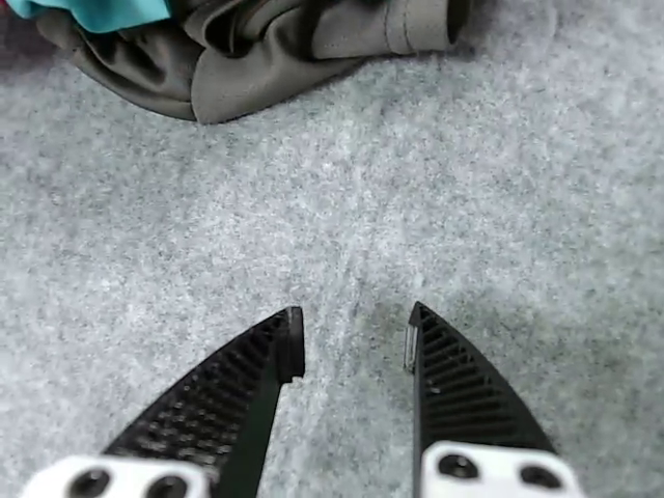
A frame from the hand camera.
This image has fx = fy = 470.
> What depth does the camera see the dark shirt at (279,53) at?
14.4 centimetres
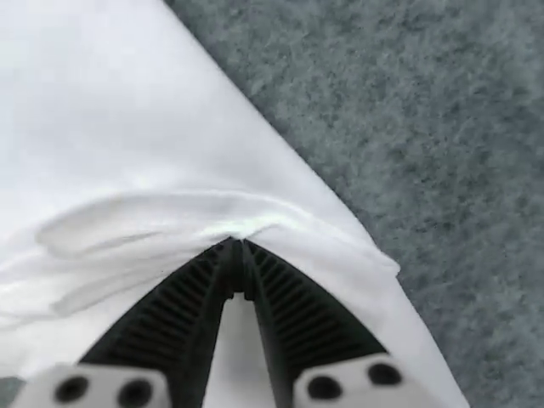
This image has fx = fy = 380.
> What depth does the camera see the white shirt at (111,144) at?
10.8 centimetres
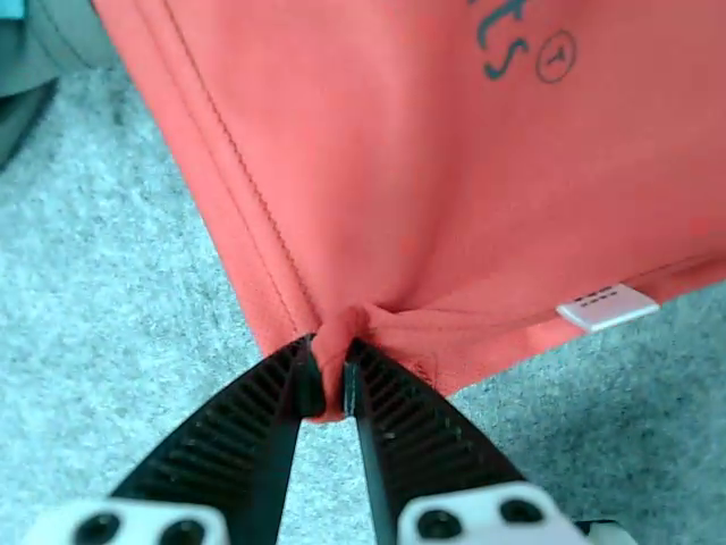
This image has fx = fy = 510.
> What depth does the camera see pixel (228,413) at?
9.8 centimetres
